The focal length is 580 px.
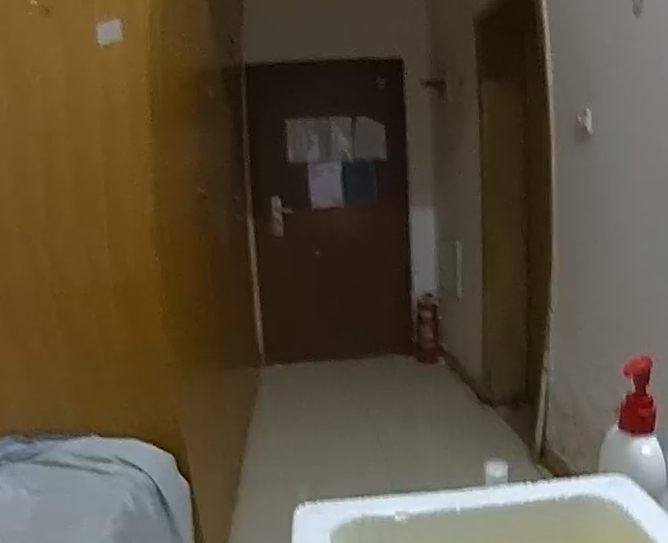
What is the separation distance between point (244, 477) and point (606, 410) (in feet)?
4.746

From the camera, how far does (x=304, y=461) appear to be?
94.44 inches

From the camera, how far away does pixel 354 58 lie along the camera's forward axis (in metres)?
3.771

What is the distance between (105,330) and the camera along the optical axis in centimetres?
131.0

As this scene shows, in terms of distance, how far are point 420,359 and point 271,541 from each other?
7.258 feet

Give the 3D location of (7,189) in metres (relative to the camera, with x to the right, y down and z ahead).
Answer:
(-0.789, -0.243, 1.255)

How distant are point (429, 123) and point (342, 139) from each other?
0.592m

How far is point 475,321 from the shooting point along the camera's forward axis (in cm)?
305.4

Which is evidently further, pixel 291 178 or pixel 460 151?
pixel 291 178

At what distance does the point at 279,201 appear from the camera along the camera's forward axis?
3.834 metres

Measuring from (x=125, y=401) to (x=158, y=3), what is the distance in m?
1.004

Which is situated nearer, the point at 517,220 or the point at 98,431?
the point at 98,431

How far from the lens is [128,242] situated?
1.292 metres

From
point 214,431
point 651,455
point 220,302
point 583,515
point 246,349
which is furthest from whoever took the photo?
point 246,349

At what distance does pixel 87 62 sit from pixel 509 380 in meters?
2.444

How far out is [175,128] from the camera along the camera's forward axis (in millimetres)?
1560

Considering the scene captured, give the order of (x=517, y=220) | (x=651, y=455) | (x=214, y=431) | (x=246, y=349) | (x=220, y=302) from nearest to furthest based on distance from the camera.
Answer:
(x=651, y=455)
(x=214, y=431)
(x=220, y=302)
(x=517, y=220)
(x=246, y=349)

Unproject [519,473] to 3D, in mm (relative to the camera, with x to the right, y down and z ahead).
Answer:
(738, 783, 2117)

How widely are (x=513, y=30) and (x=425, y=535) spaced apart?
2.765m

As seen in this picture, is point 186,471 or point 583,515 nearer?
point 583,515

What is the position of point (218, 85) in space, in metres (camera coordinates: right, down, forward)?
(-0.525, -0.867, 2.535)

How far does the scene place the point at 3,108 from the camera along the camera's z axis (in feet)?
4.040

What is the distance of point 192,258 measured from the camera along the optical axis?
1.729 m
